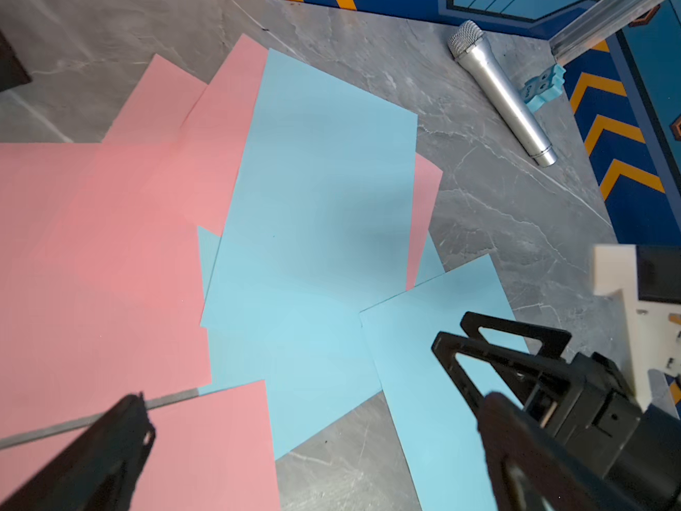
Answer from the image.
- Depth estimate for the light blue paper at (314, 245), please. (in cm)
- About 36.6 cm
- How much do the fingers need to go left or right to get in line with the pink paper at (207, 485), in cm?
- 8.7 cm left
- How far from the camera would you say the pink paper at (207, 485) is, in cm?
- About 28.0 cm
